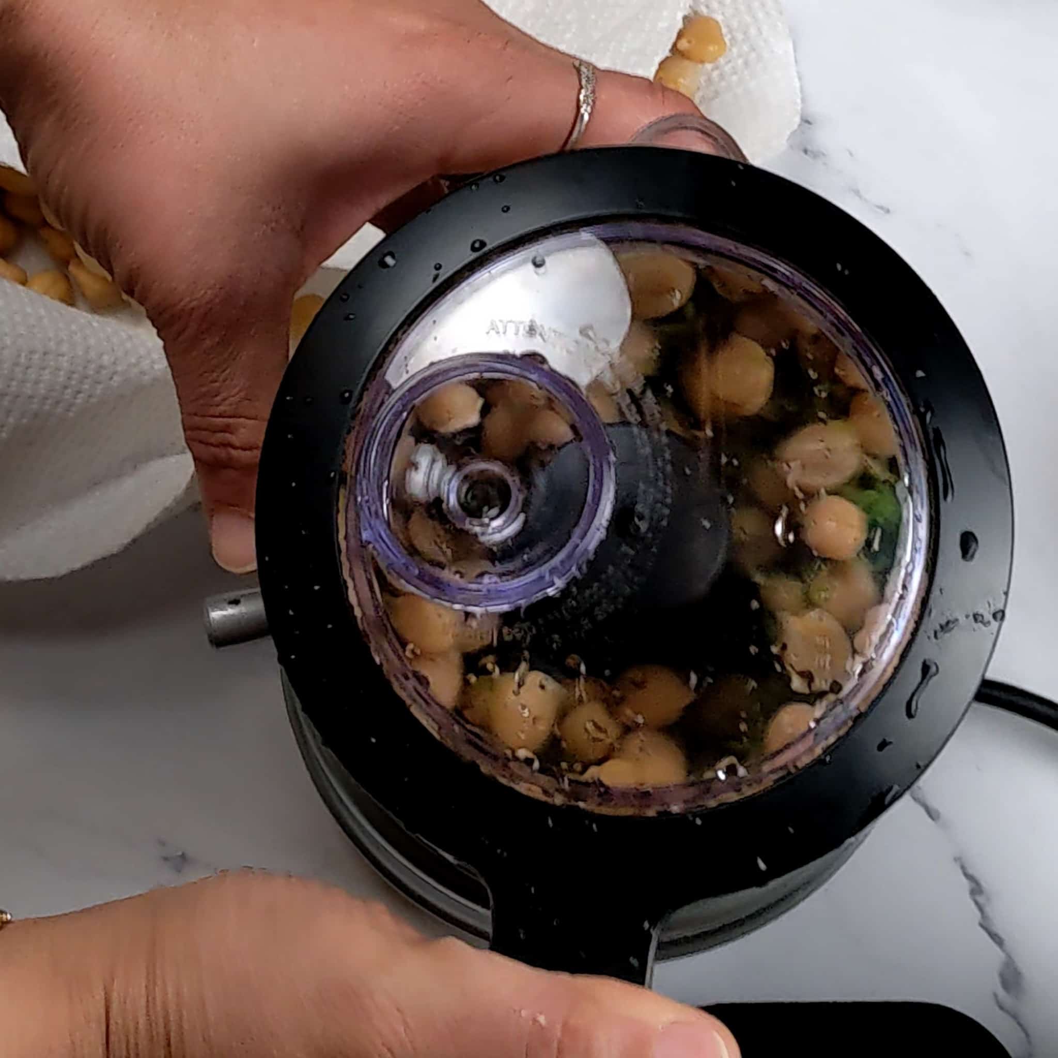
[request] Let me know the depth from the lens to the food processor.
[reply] approx. 11.2 inches
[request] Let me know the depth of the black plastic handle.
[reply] approx. 10.7 inches
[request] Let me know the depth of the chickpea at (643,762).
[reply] approx. 11.0 inches
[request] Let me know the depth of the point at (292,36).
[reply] approx. 13.8 inches
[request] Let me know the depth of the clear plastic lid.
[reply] approx. 11.3 inches
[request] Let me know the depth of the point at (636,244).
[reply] approx. 11.6 inches
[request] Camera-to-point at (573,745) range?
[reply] approx. 11.1 inches
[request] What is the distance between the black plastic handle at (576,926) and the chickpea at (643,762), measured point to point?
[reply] approx. 1.0 inches
